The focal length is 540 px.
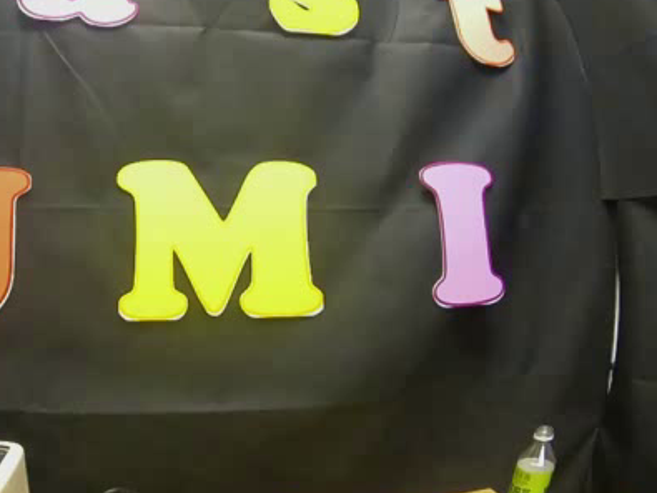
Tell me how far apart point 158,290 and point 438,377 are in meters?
0.528

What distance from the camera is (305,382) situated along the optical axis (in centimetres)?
86.0

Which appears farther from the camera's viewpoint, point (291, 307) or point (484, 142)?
point (484, 142)

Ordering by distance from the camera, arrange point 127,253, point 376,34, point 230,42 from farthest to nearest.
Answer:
point 376,34 > point 230,42 > point 127,253

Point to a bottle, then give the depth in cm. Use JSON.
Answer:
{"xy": [529, 483], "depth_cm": 64.4}

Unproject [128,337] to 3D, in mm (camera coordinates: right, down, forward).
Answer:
(-306, 161, 770)

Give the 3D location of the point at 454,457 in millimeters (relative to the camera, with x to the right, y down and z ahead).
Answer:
(270, 431, 929)

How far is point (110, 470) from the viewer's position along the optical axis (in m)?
0.721

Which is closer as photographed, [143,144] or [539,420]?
[143,144]

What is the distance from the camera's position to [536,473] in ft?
2.105

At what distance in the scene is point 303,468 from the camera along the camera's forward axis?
2.760 ft

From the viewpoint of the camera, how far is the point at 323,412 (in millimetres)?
864

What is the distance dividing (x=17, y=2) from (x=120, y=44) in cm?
22.8

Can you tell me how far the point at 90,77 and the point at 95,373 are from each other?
57.0 cm

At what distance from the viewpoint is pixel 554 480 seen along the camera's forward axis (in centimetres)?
91.7

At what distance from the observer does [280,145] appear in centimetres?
90.3

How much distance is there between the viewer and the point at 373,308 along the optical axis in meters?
0.917

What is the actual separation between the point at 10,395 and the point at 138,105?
58.6cm
